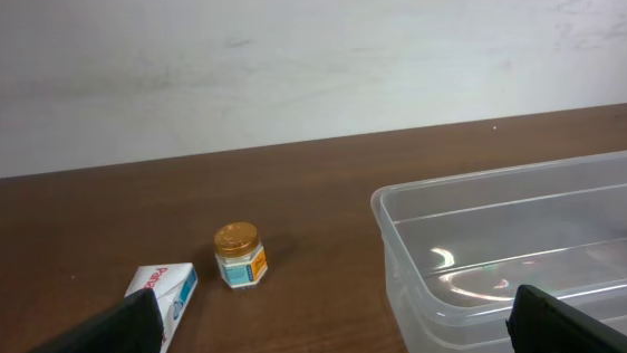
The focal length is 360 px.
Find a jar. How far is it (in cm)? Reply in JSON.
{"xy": [240, 255], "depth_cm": 31.8}
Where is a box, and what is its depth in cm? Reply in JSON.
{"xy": [565, 227], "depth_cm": 33.5}
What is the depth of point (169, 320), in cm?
27.6
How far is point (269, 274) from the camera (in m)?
0.350
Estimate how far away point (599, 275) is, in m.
0.319
